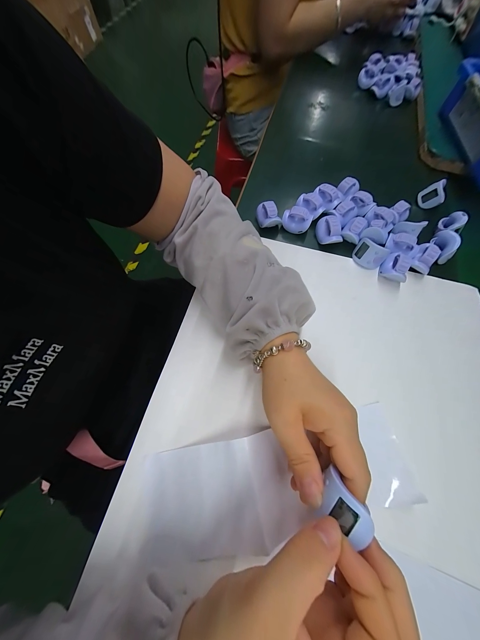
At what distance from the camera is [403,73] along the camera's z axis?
1.379 feet

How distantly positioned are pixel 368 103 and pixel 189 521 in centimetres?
78.7

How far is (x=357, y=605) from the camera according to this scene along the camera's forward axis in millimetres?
109

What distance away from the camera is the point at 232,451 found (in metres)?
0.20

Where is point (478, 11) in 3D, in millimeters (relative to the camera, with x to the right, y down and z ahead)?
(497, -643, 436)

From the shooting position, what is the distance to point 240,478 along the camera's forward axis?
189 mm

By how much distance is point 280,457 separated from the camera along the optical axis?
0.674 ft

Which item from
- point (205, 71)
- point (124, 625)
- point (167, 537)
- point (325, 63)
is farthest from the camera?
point (205, 71)

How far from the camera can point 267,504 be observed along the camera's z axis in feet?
0.60

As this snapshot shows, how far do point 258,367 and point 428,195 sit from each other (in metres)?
0.38

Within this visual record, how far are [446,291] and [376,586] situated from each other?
0.33 metres

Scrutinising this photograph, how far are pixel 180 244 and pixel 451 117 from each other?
53.8 cm

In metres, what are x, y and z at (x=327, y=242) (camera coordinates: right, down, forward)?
(0.122, -0.109, 0.295)

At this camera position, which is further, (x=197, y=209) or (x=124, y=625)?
(x=197, y=209)

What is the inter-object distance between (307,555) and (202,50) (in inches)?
43.91

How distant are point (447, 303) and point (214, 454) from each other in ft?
1.18

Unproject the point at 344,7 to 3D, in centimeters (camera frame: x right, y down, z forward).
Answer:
(22.8, -68.2, 45.6)

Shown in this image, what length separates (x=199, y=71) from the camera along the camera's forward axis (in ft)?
2.23

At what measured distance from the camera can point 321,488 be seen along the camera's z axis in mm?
145

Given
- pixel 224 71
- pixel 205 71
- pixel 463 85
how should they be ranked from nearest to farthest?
pixel 463 85, pixel 224 71, pixel 205 71

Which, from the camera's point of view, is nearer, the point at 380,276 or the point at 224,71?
the point at 380,276

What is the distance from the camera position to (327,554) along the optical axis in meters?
0.11

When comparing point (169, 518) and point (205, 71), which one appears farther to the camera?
point (205, 71)
